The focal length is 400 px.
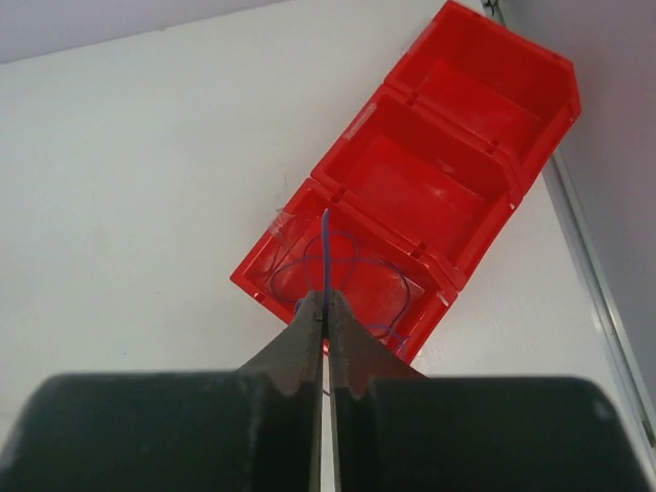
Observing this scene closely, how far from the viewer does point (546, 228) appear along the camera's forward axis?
42.8 centimetres

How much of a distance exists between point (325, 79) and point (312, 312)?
42.8 centimetres

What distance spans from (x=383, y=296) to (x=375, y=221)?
94 mm

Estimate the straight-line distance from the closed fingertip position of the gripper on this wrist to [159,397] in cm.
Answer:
11.8

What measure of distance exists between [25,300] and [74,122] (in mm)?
222

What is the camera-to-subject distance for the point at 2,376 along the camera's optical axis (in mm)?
428

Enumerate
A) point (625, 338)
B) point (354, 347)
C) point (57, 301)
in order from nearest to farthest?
point (354, 347)
point (625, 338)
point (57, 301)

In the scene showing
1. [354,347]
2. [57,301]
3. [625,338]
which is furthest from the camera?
[57,301]

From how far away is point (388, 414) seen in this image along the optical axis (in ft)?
0.10

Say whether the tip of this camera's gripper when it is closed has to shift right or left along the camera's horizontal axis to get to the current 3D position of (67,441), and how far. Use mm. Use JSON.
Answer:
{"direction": "left", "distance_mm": 19}

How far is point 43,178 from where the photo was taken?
18.78 inches

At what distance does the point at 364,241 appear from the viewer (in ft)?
1.34

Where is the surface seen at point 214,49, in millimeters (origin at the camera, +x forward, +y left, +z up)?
(501, 145, 255)

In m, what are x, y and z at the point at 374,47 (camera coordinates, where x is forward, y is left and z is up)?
(0.488, -0.055, 0.250)

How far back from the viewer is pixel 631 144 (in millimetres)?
378

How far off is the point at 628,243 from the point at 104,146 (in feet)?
1.95

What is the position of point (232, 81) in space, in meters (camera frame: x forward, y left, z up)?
(0.490, 0.120, 0.209)

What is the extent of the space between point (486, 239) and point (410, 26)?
0.955ft

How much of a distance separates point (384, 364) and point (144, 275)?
0.42 m

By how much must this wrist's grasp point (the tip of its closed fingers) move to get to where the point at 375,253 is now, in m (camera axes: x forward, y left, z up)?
(0.271, -0.050, 0.015)

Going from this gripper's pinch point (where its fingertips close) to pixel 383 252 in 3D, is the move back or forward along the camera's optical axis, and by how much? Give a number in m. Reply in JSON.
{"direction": "forward", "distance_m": 0.246}

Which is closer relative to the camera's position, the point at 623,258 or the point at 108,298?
the point at 623,258

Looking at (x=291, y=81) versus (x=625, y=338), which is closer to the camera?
(x=625, y=338)

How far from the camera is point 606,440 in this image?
3.0 cm

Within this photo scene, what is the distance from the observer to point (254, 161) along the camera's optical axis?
1.524ft

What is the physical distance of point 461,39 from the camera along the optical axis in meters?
0.43

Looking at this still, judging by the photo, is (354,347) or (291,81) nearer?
(354,347)
